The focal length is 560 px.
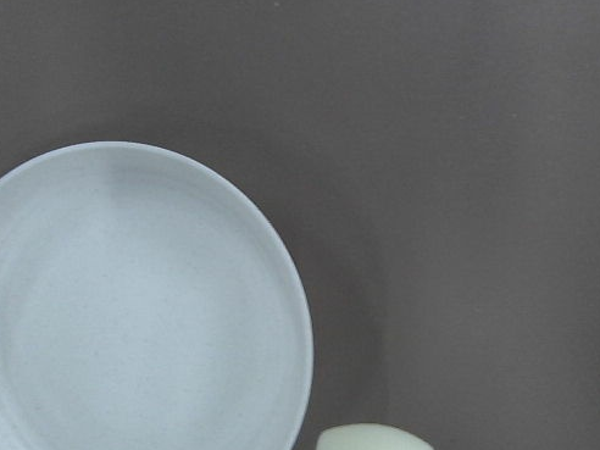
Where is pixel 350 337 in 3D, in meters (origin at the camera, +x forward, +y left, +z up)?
(0.286, -0.026, -0.057)

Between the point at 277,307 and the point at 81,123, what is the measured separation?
14.6 cm

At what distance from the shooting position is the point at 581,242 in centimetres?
26.7

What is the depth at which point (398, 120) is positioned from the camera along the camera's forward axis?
0.924 ft

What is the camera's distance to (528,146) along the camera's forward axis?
271 millimetres

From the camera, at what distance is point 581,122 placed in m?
0.267

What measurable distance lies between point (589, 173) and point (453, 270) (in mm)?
80

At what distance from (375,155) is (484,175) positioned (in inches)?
2.16

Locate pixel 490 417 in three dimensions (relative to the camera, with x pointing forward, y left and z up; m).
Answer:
(0.275, -0.094, -0.095)

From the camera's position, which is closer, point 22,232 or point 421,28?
point 421,28

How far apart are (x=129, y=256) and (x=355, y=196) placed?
12.3cm

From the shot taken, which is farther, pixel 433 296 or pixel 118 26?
pixel 118 26

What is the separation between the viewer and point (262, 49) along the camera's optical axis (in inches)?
11.54

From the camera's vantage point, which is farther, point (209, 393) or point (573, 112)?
point (209, 393)

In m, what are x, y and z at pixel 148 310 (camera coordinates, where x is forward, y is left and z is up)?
(0.301, 0.080, -0.045)

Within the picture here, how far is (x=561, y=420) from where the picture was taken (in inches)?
10.57

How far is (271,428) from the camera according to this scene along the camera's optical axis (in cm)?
28.1

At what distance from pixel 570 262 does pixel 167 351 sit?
20.8 cm

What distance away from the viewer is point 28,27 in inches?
12.43

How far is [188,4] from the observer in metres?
0.300

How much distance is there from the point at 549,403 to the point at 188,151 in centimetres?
22.2
